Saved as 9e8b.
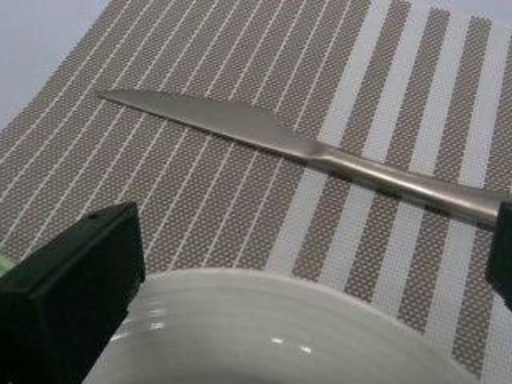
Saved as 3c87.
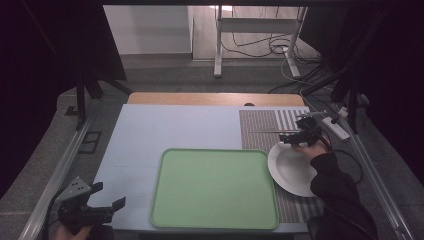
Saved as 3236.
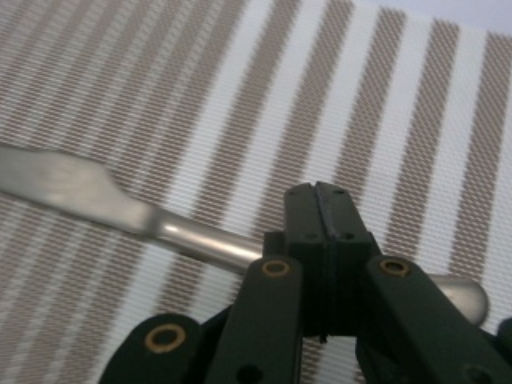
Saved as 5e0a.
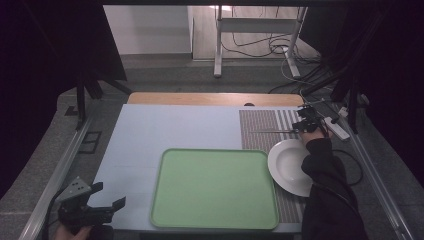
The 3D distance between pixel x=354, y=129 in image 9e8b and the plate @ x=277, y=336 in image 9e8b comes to ten centimetres.
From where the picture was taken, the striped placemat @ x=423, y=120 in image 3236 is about thirteen centimetres away.
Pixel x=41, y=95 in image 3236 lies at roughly fifteen centimetres from the camera.
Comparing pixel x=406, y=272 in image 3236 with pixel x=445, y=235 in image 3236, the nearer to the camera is pixel x=406, y=272 in image 3236.
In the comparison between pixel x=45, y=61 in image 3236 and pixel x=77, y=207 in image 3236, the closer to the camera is pixel x=77, y=207 in image 3236.
